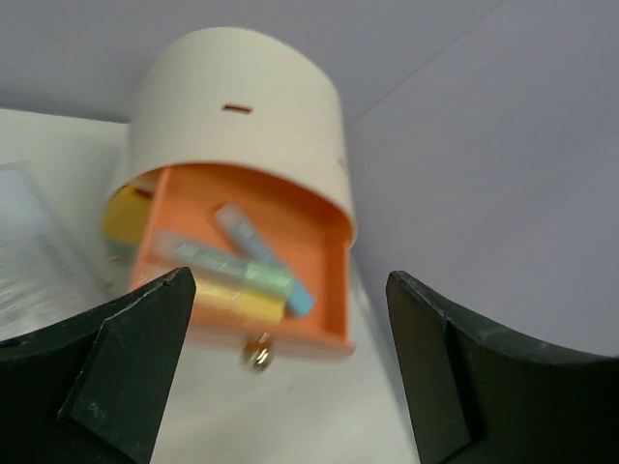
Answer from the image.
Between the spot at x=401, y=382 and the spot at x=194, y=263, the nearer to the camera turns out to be the spot at x=194, y=263.
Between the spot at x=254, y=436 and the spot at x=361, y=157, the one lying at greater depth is the spot at x=361, y=157.
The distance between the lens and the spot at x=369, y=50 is 57.3 centimetres.
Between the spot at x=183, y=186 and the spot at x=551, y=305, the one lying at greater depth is the spot at x=551, y=305.
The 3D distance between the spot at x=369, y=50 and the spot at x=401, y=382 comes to 52.9 centimetres.
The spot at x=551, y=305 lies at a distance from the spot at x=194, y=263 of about 51.1 centimetres.
